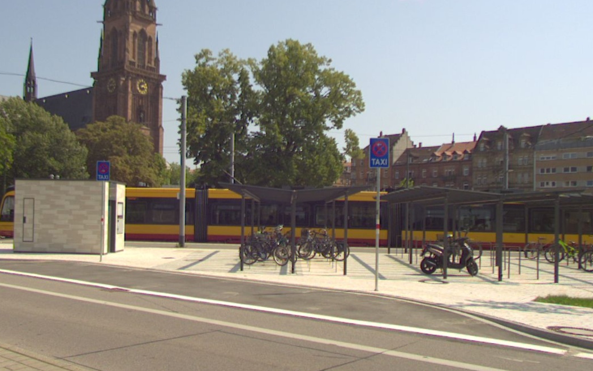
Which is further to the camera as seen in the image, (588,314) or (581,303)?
(581,303)

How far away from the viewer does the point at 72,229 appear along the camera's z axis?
20961 millimetres

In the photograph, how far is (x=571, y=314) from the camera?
9882 millimetres

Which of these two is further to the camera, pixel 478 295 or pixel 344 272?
pixel 344 272

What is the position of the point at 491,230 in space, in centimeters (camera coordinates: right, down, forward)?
(1061, 246, 3261)

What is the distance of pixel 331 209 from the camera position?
20.9 metres

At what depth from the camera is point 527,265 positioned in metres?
22.0

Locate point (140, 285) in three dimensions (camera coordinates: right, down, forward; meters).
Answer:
(-3.53, 2.20, 12.37)

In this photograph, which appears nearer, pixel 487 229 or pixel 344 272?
pixel 344 272

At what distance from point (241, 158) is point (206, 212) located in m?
26.0

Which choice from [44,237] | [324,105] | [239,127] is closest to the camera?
[44,237]

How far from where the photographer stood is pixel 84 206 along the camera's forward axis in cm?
2100

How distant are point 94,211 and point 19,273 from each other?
7.02m

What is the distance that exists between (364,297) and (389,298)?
1.58ft

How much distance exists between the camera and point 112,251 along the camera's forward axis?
73.3 feet

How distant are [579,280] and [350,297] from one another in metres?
9.14

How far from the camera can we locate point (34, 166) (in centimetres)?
6771

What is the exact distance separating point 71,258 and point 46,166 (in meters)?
53.3

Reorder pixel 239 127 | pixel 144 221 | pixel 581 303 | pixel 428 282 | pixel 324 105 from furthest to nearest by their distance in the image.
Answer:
pixel 239 127 > pixel 324 105 > pixel 144 221 > pixel 428 282 > pixel 581 303

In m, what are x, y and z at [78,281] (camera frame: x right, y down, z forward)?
(-5.13, 2.20, 12.74)

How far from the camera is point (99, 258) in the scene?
783 inches

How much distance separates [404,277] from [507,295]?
12.6 feet

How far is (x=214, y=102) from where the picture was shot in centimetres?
6185
